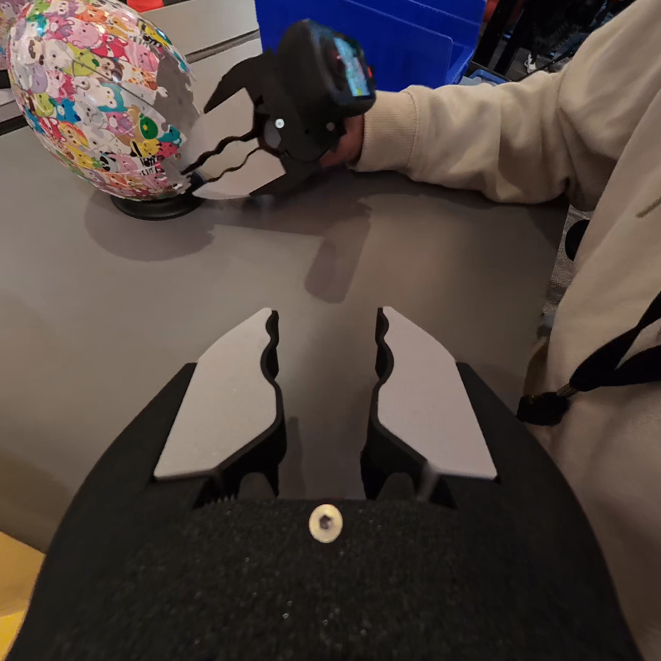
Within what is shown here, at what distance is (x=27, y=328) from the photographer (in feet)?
0.68

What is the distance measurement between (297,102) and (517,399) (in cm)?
27.0

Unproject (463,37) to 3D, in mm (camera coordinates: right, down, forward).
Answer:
(213, -470, 444)

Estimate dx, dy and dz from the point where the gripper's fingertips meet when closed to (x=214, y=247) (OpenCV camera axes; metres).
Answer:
(-0.110, -0.069, 0.122)

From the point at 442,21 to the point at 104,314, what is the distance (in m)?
0.64

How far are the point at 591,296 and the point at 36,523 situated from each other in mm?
409

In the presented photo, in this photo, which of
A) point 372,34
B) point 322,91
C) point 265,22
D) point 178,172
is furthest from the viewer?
point 265,22

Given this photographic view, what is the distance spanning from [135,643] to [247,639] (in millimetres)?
15

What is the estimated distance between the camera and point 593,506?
7.23 inches

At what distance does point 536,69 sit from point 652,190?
10.439 ft

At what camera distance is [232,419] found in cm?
7.2

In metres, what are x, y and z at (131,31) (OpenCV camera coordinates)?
(-0.129, -0.194, 0.180)

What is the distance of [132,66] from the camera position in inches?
7.06

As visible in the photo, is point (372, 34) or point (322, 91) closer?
point (322, 91)

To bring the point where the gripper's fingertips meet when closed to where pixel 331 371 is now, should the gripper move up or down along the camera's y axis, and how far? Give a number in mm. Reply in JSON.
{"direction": "down", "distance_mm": 42}

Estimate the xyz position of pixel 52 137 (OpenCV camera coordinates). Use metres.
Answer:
(-0.192, -0.133, 0.191)

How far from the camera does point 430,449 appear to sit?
0.07m

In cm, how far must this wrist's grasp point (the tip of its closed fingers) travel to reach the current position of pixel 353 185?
25.5

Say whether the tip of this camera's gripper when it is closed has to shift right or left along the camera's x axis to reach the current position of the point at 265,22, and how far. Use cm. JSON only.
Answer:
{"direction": "left", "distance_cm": 8.9}

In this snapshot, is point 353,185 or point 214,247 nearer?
point 214,247

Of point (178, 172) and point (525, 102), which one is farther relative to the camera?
point (525, 102)

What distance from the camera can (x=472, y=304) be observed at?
273 mm

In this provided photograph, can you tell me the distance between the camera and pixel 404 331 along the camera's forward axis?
10.7cm

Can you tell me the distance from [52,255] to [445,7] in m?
0.64

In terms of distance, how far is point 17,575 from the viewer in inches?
4.98

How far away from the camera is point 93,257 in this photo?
242mm

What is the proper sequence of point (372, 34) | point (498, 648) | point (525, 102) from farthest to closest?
1. point (372, 34)
2. point (525, 102)
3. point (498, 648)
